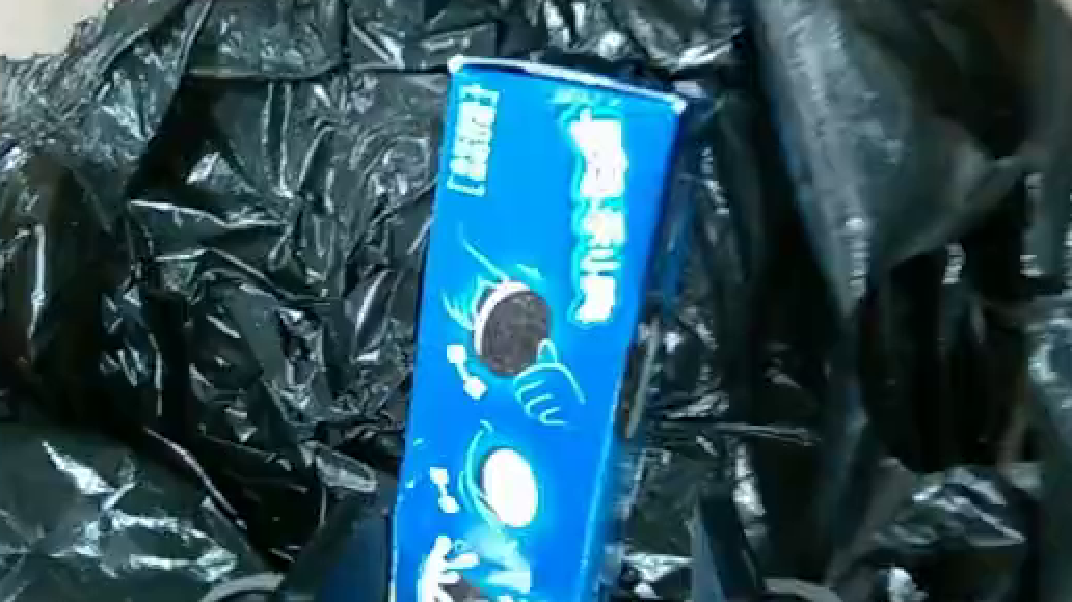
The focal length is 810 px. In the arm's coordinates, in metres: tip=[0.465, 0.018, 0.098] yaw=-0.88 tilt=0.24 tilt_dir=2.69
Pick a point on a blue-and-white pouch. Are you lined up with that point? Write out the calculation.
Blue-and-white pouch: pixel (534, 378)
Spot straight below the gripper: (587, 440)
Offset right in the picture ~ -0.013 m
Offset up in the picture ~ 0.014 m
Picture right, in the arm's axes = (cos(yaw), sin(yaw)) = (cos(-0.88), sin(-0.88)) = (0.637, -0.771)
Picture up, in the arm's axes = (-sin(yaw), cos(yaw)) = (0.771, 0.637)
Move = offset right * picture right + offset up * picture up = -0.013 * (0.637, -0.771) + 0.014 * (0.771, 0.637) = (0.003, 0.019) m
New position = tip + move = (0.465, 0.018) + (0.003, 0.019) = (0.468, 0.037) m
Length of the move = sqrt(0.003**2 + 0.019**2) = 0.019 m
Lined up (within 0.02 m)? 0.019 < 0.02, so yes
